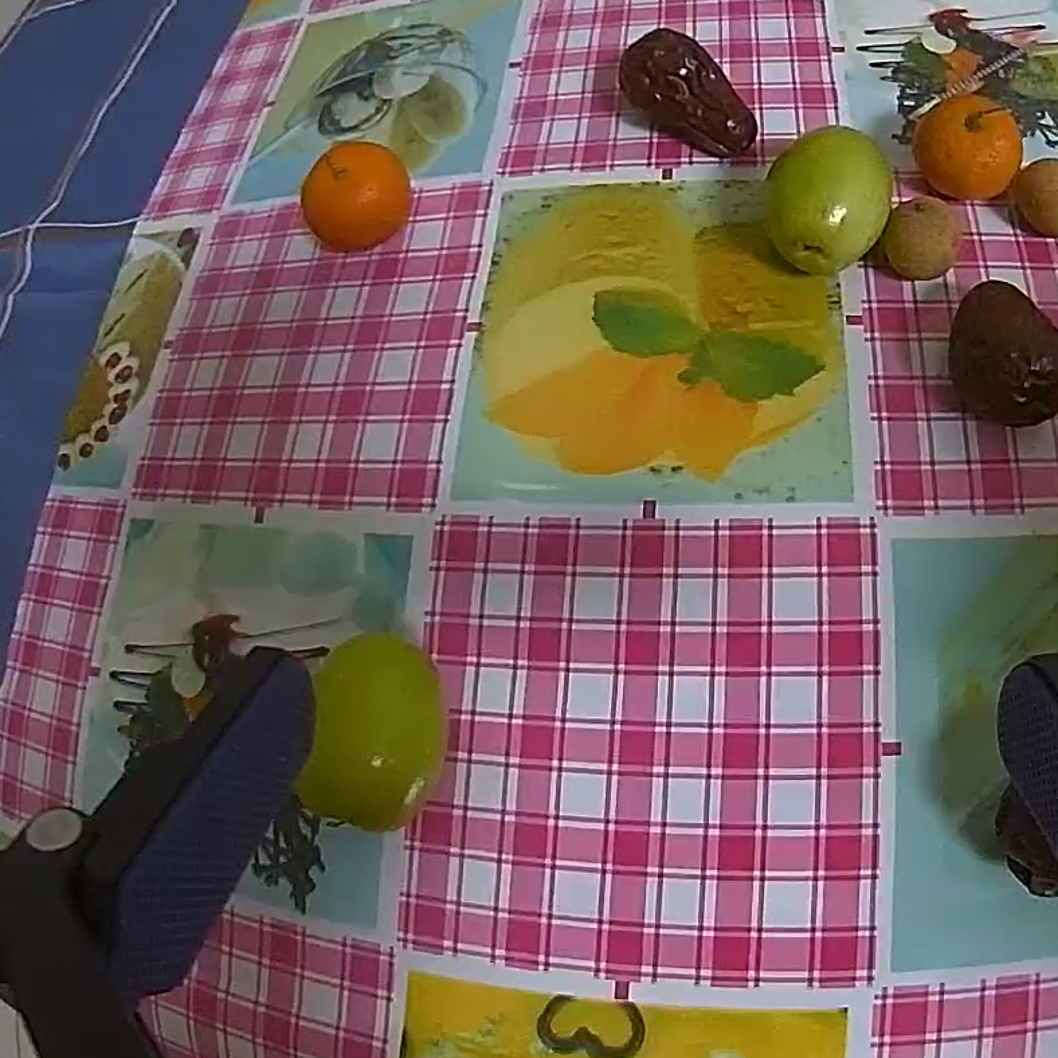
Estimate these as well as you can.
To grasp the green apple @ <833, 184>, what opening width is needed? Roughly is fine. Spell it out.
Four centimetres.
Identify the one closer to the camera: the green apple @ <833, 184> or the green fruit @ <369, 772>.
The green fruit.
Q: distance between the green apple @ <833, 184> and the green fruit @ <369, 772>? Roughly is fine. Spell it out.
Twenty centimetres.
